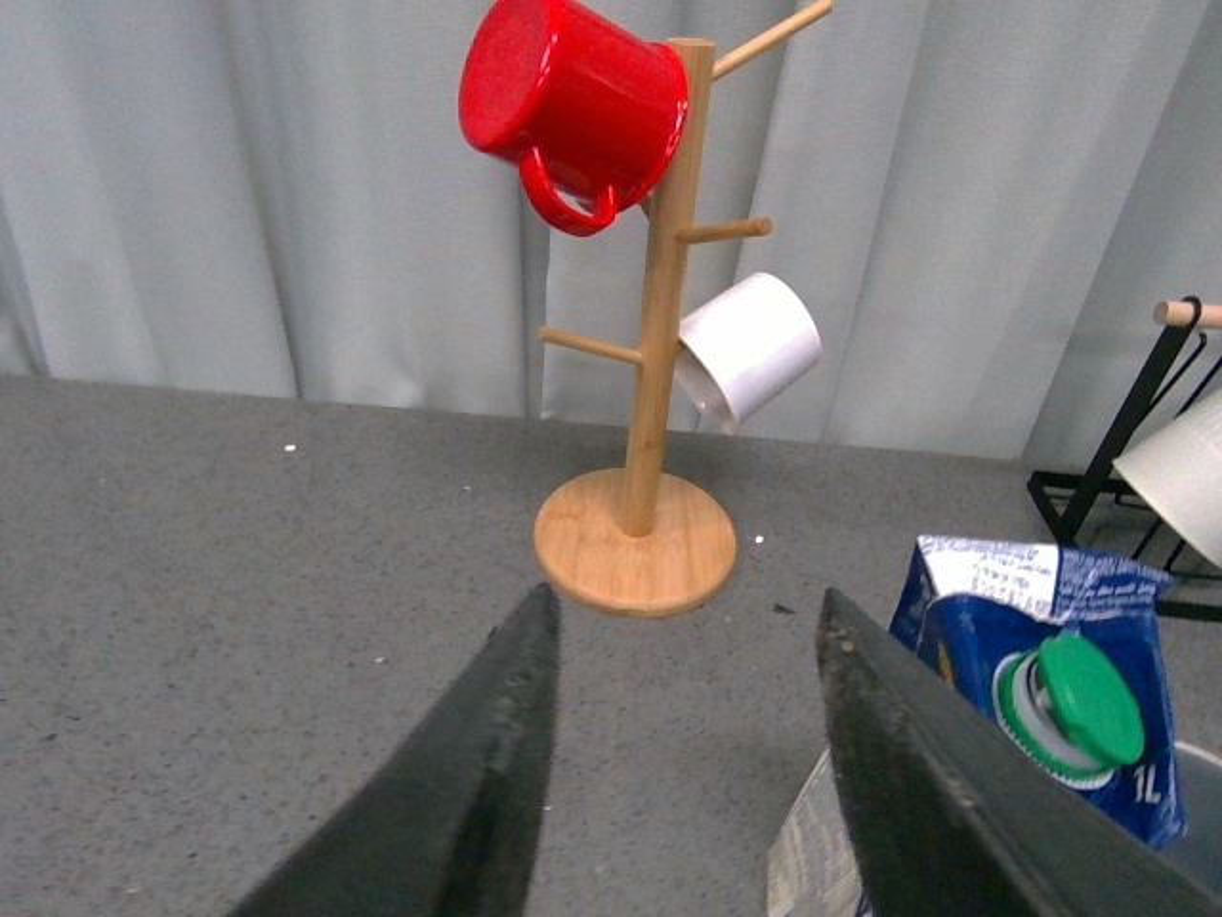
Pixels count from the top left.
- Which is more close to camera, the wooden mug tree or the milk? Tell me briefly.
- That would be the milk.
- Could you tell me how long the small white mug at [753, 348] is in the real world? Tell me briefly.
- Around 3.5 inches long.
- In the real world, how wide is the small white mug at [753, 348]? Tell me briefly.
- 2.4 inches wide.
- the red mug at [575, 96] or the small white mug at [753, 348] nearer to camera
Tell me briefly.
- Closer: the red mug
